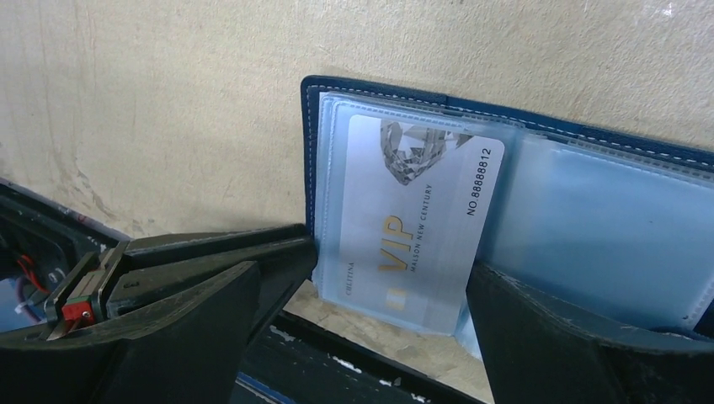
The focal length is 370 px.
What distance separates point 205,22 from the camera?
0.162 m

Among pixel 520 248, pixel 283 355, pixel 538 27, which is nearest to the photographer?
pixel 538 27

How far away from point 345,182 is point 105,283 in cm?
9.7

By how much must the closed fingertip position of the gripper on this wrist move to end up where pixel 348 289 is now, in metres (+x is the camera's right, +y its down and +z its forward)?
(-0.005, 0.012, 0.022)

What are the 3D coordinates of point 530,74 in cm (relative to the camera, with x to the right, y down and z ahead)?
(5.4, -4.3, 11.7)

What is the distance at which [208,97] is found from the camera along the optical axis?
0.179 m

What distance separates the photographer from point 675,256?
113 millimetres

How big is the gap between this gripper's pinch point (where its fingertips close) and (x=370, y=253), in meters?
0.011

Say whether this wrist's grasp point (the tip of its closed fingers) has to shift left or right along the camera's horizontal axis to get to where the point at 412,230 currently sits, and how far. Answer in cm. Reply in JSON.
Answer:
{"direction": "right", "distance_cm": 2.1}

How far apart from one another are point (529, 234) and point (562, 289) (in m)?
0.025

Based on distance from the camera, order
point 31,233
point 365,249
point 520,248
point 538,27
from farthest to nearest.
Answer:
point 31,233 → point 365,249 → point 520,248 → point 538,27

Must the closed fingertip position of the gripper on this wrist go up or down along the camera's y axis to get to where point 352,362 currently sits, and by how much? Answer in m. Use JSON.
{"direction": "down", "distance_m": 0.063}

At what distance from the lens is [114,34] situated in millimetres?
189

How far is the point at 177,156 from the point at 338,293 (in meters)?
0.121

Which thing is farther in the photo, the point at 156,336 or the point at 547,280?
the point at 547,280

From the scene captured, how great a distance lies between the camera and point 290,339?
0.732 ft

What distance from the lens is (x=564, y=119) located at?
4.64 inches

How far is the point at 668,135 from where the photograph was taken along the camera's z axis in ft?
0.354

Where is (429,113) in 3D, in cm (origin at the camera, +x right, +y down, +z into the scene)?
(2.3, -3.3, 12.8)

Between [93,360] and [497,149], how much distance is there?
0.115 meters

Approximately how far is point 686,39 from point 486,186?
0.214 feet

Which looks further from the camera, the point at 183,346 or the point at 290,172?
the point at 290,172

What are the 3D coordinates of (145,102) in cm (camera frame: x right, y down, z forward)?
(-12.1, -5.8, 20.0)

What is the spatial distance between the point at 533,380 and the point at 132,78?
22.8 cm

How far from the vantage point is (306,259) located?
0.544 feet

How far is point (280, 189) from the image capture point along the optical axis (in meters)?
0.182
